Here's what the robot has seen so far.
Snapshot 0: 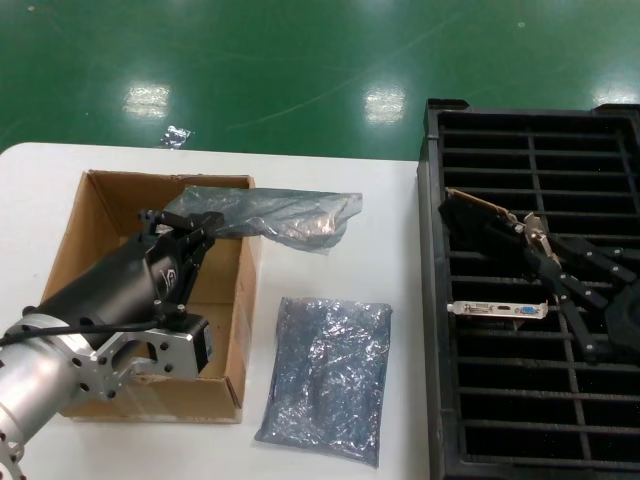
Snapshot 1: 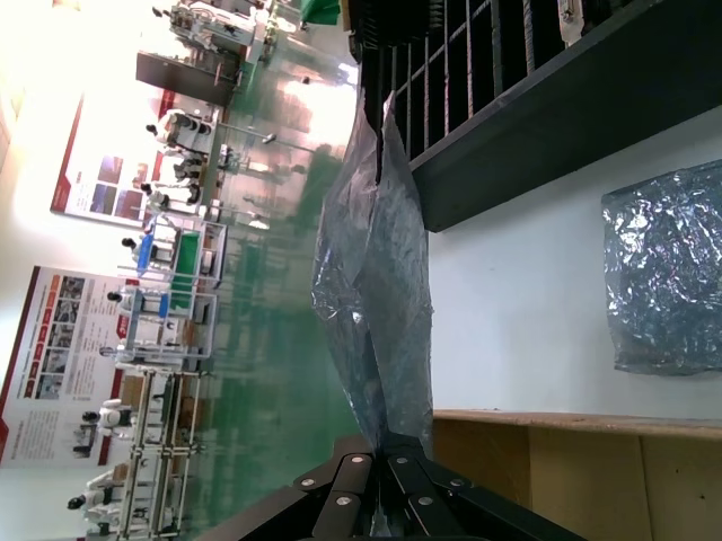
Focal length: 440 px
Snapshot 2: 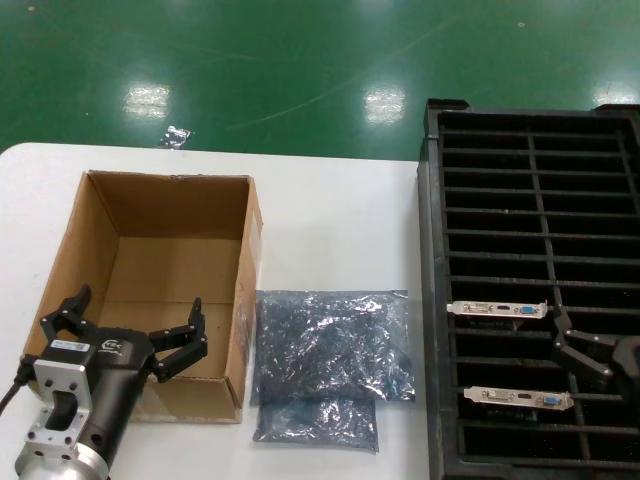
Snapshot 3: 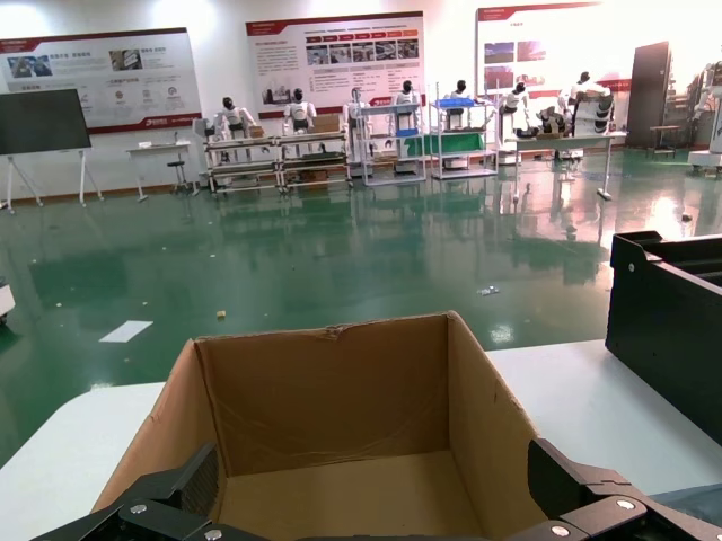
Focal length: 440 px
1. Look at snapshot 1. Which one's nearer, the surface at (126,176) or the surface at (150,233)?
the surface at (150,233)
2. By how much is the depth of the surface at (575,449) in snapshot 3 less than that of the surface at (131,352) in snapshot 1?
5.48 meters
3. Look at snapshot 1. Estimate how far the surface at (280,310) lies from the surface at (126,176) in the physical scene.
4.40 meters
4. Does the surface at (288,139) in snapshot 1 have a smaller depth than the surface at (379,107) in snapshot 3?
yes
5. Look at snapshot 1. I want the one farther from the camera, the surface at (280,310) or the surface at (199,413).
the surface at (199,413)
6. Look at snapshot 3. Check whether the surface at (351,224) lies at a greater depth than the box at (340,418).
yes
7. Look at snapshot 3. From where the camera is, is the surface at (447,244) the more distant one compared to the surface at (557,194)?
no
